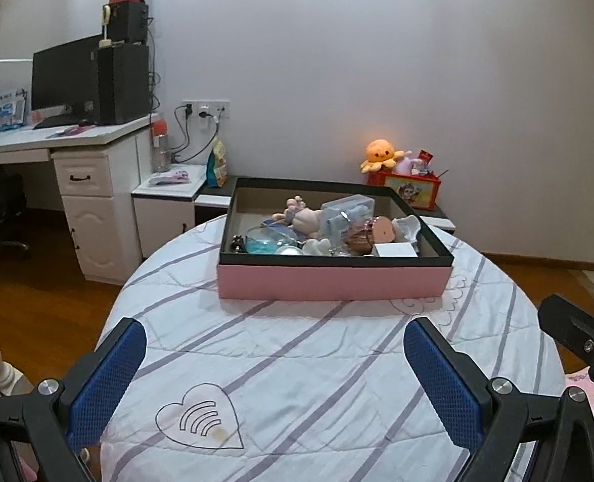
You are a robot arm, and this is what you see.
| the surface at x=105, y=254 depth value | 1.23m |
| the surface at x=105, y=254 / the surface at x=186, y=474 distance | 1.34m |
| camera-nearest of the surface at x=369, y=160 and the surface at x=186, y=474 | The surface at x=186, y=474 |
| farther one between the surface at x=441, y=164 and the surface at x=166, y=34 | The surface at x=441, y=164 |
| the surface at x=213, y=55 camera depth | 1.28m |
| the surface at x=16, y=347 range from camera | 0.86m |
| direct distance the surface at x=441, y=164–the surface at x=369, y=160 | 0.47m |
